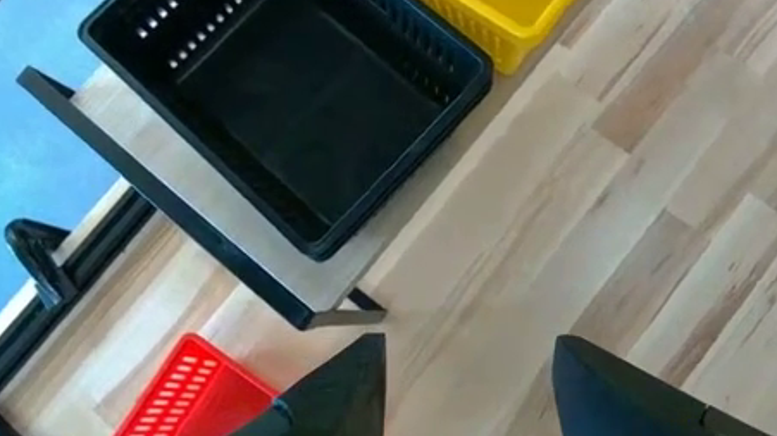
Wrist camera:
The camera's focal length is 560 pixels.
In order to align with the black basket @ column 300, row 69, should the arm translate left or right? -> left
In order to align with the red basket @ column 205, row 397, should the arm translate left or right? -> left
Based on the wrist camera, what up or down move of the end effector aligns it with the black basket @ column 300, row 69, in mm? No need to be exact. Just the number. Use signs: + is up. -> 52
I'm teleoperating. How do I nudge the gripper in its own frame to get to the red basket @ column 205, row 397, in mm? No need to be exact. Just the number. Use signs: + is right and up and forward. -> -182, -185, 269
